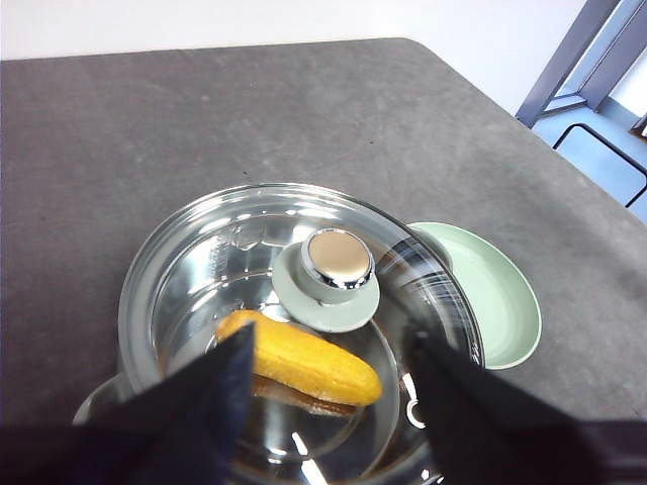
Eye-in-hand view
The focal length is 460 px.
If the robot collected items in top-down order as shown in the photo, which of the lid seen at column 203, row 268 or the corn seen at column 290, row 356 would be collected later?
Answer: The corn
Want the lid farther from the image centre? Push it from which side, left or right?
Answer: Right
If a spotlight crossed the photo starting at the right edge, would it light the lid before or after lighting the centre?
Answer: After
